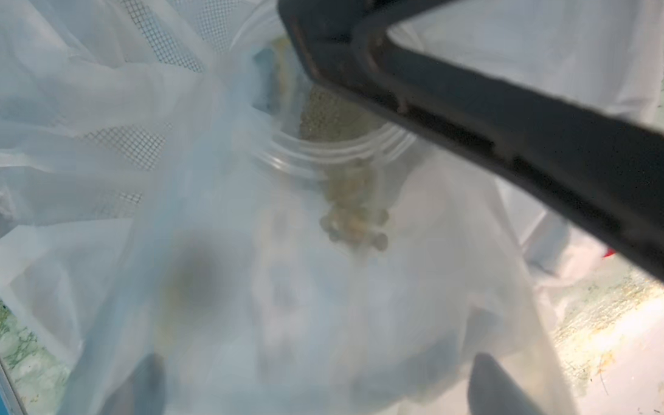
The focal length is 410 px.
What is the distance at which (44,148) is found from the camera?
0.565ft

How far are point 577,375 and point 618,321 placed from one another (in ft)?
0.174

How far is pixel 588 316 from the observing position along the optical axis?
365mm

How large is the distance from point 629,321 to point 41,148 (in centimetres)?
42.7

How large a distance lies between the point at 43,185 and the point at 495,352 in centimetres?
20.6

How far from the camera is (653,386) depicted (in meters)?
0.362

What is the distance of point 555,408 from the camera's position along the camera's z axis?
33.2cm

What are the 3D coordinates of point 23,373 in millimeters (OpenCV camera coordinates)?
(-348, 172, 470)

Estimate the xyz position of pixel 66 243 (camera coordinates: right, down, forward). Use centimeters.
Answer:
(-11.2, 1.4, 17.0)

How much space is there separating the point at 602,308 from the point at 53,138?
16.05 inches

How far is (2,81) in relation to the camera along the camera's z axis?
158 millimetres

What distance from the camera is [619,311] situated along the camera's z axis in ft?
1.184

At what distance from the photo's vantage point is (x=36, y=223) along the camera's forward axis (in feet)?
0.539

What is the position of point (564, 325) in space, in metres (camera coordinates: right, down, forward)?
(0.192, 0.089, 0.368)

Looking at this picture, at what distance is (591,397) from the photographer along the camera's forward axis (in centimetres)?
37.0

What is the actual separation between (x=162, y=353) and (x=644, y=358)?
0.376 meters

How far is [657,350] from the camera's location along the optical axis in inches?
14.16
